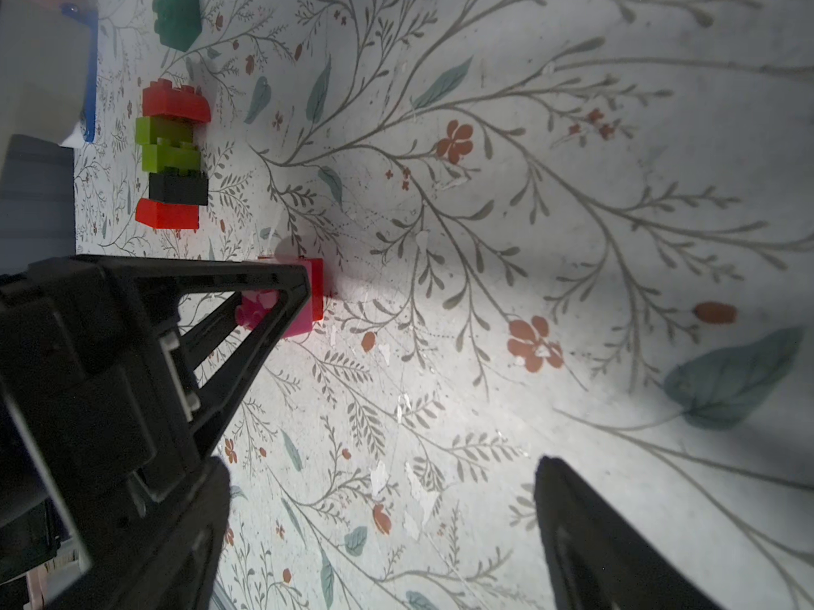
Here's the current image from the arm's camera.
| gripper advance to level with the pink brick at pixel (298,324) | 9.3 cm |
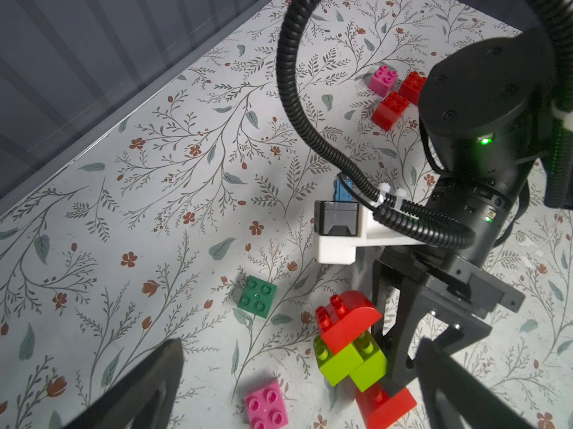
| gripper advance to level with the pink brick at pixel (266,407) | 5.5 cm |
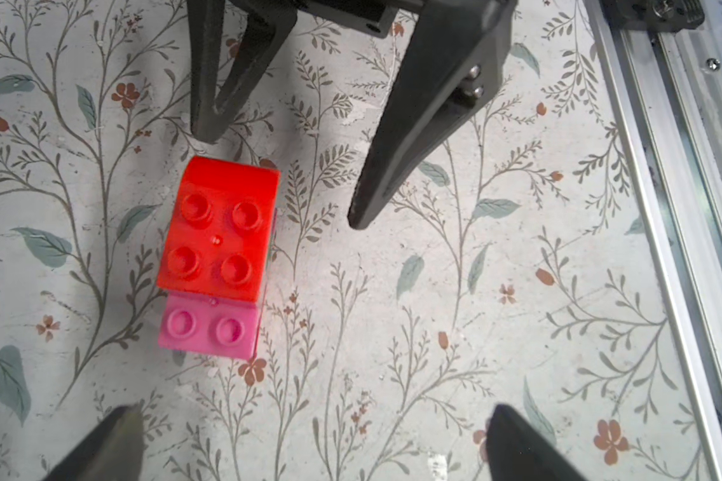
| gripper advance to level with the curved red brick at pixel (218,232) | 6.9 cm |
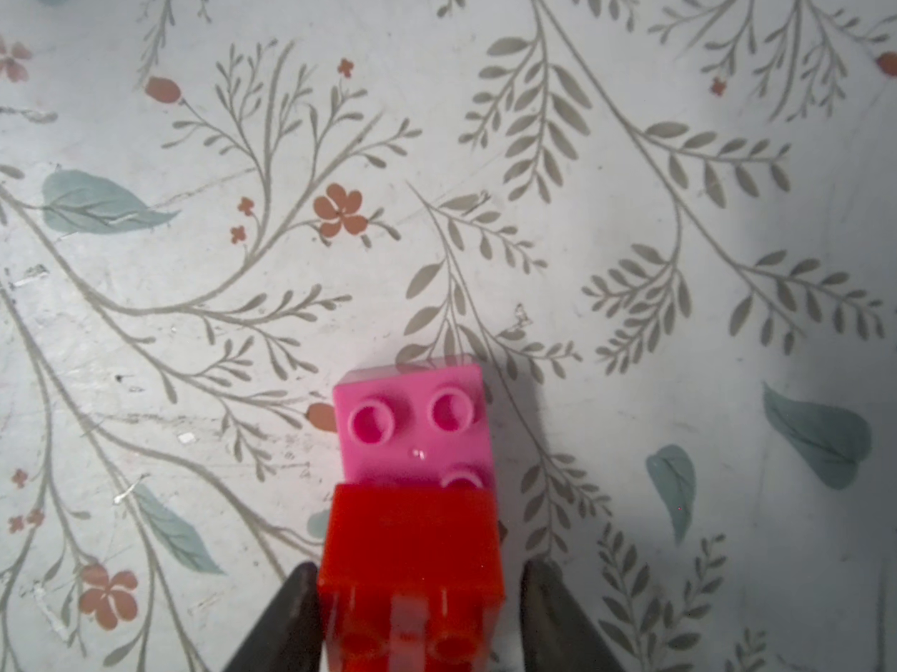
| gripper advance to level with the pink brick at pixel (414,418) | 1.9 cm |
